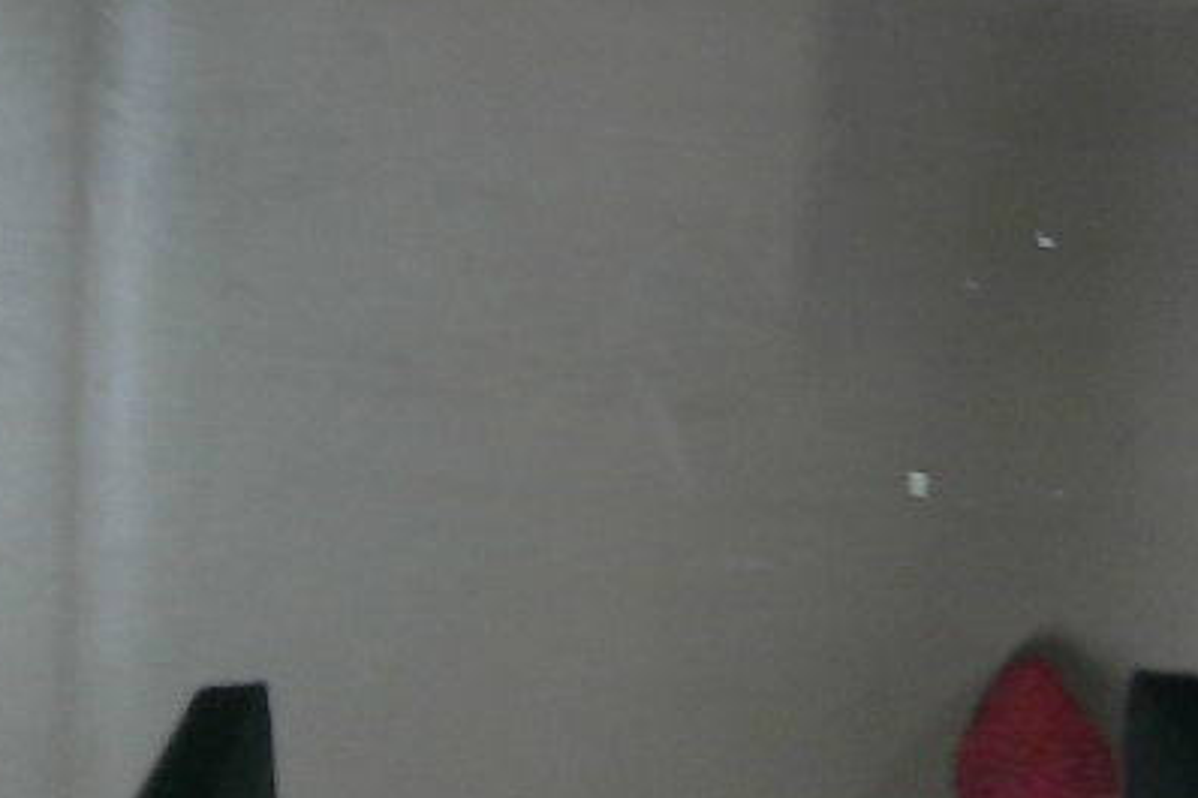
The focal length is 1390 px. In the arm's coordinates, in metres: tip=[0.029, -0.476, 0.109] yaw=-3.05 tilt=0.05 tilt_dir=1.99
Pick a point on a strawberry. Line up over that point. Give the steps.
Strawberry: pixel (1033, 760)
Where the gripper would land: (641, 420)
Gap right in the image ~ 0.073 m
Gap up in the image ~ -0.064 m
Image right, in the arm's axes = (cos(yaw), sin(yaw)) = (cos(-3.05), sin(-3.05)) = (-0.996, -0.091)
Image up, in the arm's axes = (-sin(yaw), cos(yaw)) = (0.091, -0.996)
Move = gap right * image right + gap up * image up = 0.073 * (-0.996, -0.091) + (-0.064) * (0.091, -0.996) = (-0.079, 0.057) m
New position = tip + move = (0.029, -0.476) + (-0.079, 0.057) = (-0.050, -0.419) m
Length of the move = sqrt((-0.079)**2 + 0.057**2) = 0.097 m
Already lined up (within 0.02 m)? 0.097 >= 0.02, so no
